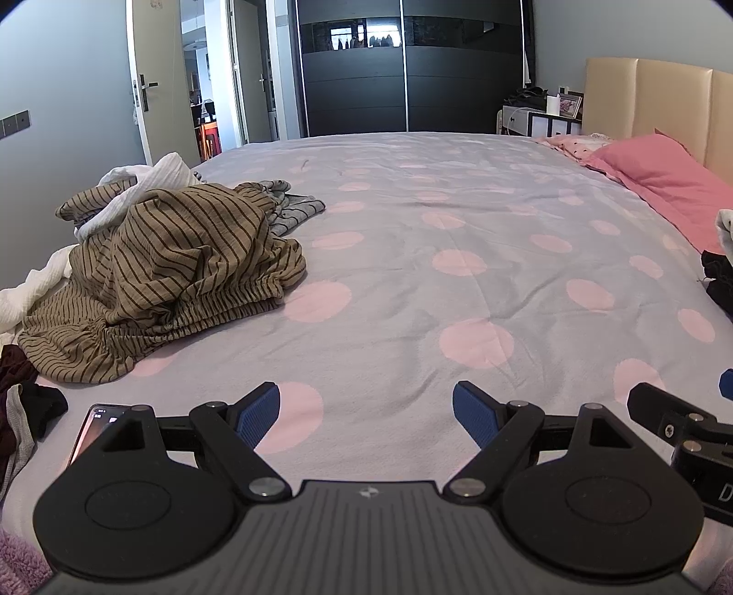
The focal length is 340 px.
Prompt: Point <330, 239> vs point <301, 316>: is the first one farther from the camera? (Y/N)
Response: Y

Prompt: Range to point <344, 236>?
Response: I'd say 51.4 centimetres.

Prompt: Need depth of point <655, 236> from the camera.
Response: About 51.6 centimetres from the camera.

Prompt: State how much farther from the camera point <629, 173> is than point <402, 428>.
Response: Point <629, 173> is farther by 55.4 centimetres.

Prompt: From this vantage point, how far off is point <248, 326>?
Response: Maybe 34.9 centimetres.

Prompt: Q: distance between point <629, 173> and point <248, 326>?
Response: Looks like 115.6 centimetres.

